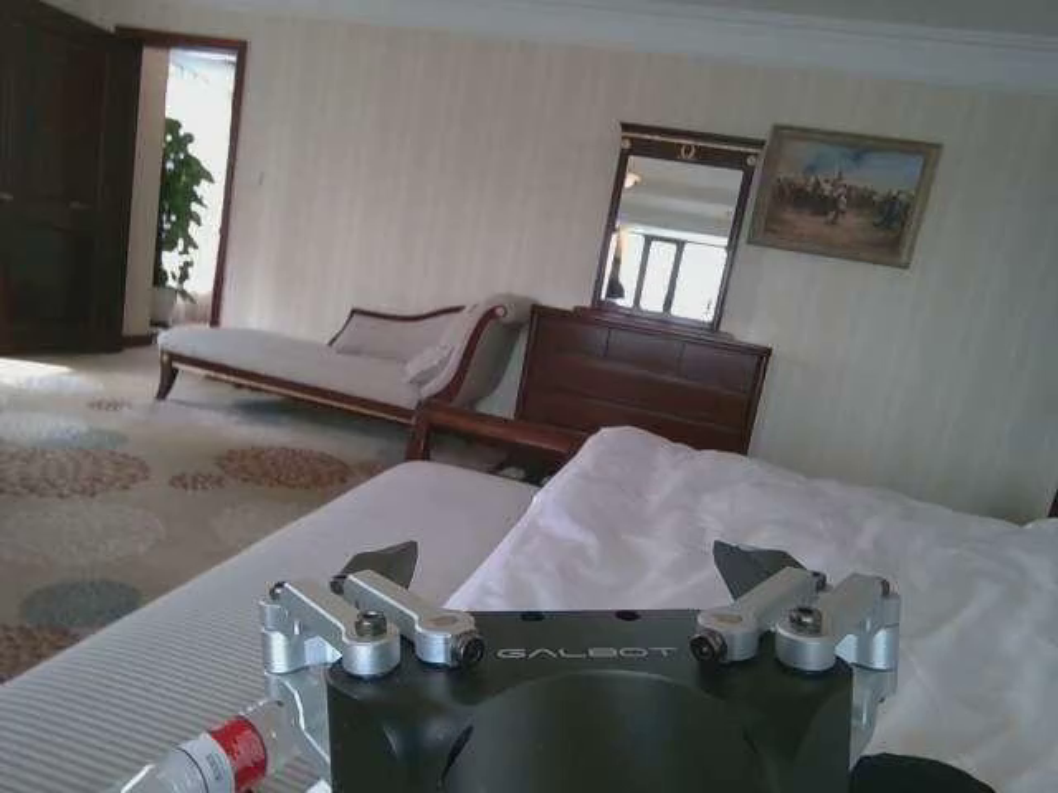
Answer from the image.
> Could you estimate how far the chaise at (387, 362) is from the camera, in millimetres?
3583 mm
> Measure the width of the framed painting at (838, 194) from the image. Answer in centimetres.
78.4 cm
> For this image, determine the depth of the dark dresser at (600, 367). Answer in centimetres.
313.8 cm
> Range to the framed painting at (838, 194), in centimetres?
321.9 cm
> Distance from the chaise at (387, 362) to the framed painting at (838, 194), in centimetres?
248.2 cm
